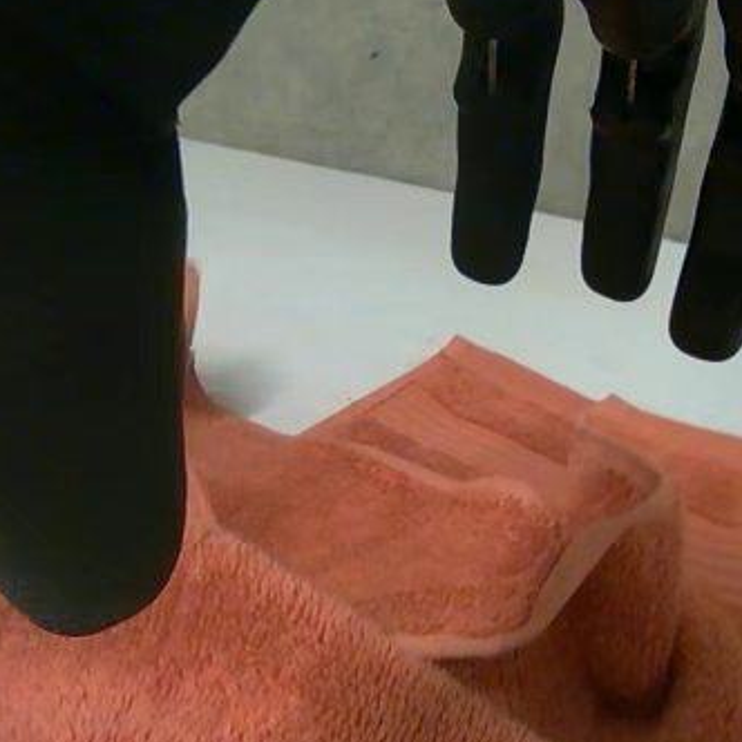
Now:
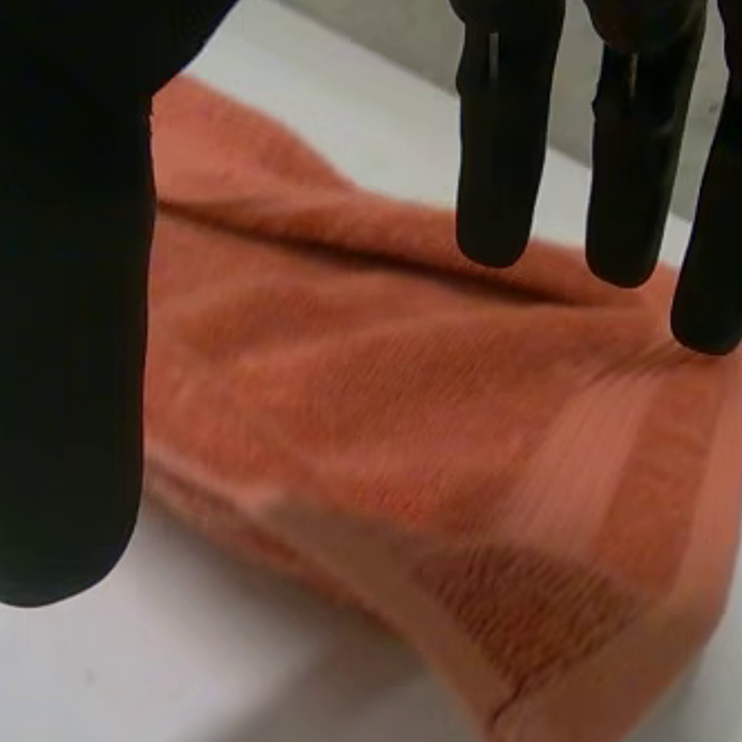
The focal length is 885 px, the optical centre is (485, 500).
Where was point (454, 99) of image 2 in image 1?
hidden
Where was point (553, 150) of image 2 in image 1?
hidden
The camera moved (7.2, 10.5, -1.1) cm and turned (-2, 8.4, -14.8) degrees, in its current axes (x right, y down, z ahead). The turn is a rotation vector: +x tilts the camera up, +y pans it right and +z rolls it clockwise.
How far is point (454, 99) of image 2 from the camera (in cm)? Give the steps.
Same point in image 1: hidden, so can't triangulate
Depth by eye ≈ 71.4 cm
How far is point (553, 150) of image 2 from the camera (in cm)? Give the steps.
Same point in image 1: hidden, so can't triangulate
Depth by eye ≈ 69.2 cm
